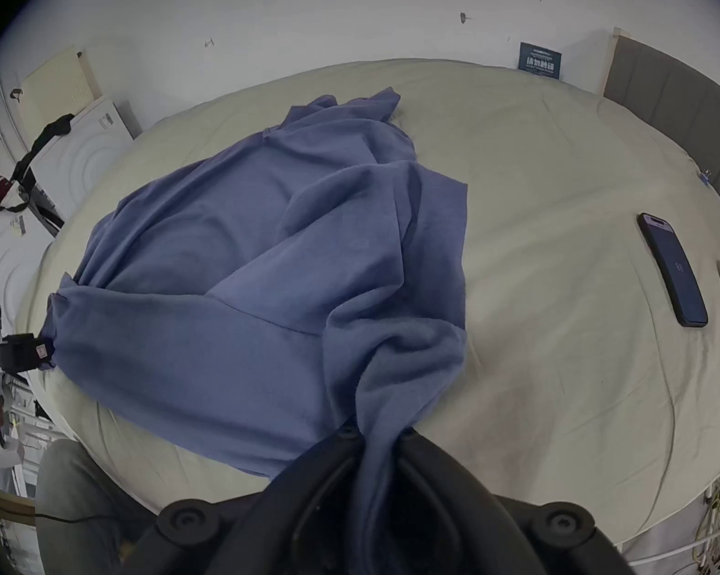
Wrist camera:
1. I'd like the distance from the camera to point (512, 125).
29.3 centimetres
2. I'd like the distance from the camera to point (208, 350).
16.1 centimetres
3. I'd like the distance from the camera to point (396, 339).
12.2 centimetres
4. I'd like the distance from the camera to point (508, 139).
27.1 centimetres
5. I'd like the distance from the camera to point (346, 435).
8.5 centimetres
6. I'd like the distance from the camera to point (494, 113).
31.9 centimetres
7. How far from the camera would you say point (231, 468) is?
12.7 centimetres
